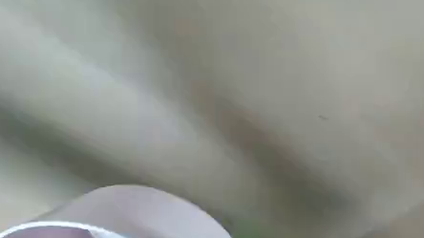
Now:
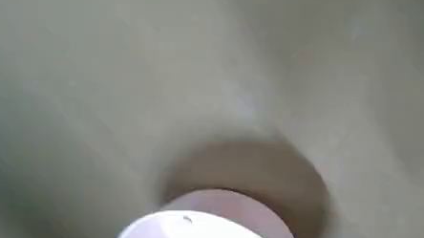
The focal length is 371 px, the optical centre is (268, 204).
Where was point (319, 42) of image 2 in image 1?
out of view
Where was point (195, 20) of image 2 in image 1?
out of view
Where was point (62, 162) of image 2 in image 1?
out of view
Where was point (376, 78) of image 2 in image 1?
out of view
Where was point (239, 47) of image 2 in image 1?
out of view
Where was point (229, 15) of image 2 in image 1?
out of view
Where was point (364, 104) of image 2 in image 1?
out of view
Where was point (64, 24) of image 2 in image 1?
out of view
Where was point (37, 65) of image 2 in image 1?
out of view
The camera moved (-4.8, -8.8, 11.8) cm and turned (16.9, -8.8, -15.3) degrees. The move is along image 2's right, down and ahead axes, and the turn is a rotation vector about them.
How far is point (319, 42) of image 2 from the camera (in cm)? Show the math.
In image 1: out of view, so can't triangulate
Depth by eye ≈ 17.7 cm
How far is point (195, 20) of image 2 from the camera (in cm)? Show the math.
In image 1: out of view, so can't triangulate
Depth by eye ≈ 18.4 cm
